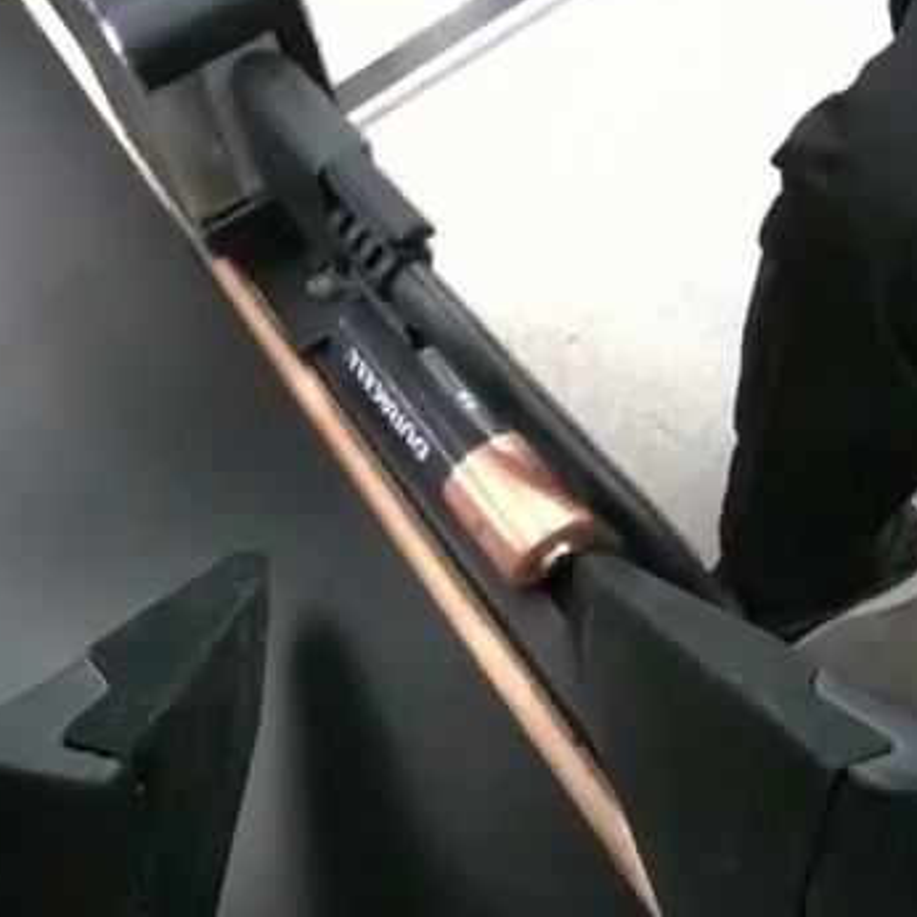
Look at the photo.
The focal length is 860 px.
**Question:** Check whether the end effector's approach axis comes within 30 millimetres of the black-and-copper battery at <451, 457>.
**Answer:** yes

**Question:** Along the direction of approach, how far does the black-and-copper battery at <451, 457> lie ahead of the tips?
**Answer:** 1.2 centimetres in the pointing direction.

